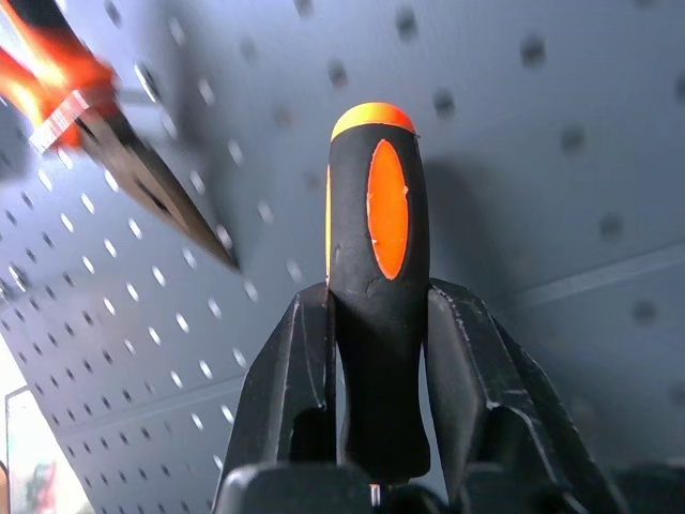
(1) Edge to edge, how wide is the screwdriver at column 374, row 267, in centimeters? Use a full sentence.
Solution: The breadth of the screwdriver at column 374, row 267 is about 2.1 centimeters.
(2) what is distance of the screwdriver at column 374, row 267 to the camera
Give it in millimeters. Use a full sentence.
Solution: The estimated depth of the screwdriver at column 374, row 267 from the camera is 87 millimeters.
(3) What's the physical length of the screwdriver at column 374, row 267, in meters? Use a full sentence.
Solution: At full length, the screwdriver at column 374, row 267 measures close to 0.080 meters.
